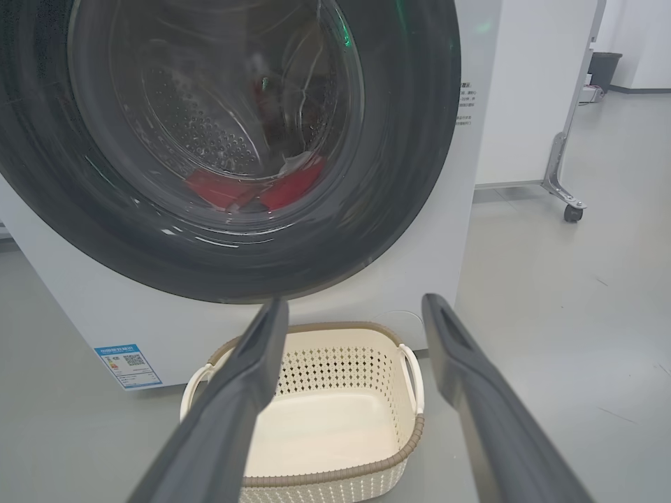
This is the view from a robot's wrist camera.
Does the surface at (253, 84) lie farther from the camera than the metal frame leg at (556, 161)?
No.
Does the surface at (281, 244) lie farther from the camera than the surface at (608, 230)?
No.
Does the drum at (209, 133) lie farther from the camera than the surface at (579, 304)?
No.
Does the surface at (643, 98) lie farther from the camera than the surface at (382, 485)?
Yes.
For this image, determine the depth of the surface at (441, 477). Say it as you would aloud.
Forty-seven centimetres.
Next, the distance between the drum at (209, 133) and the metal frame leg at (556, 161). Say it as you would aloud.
One hundred sixteen centimetres.
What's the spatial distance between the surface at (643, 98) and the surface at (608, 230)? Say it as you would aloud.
Two hundred sixty-six centimetres.
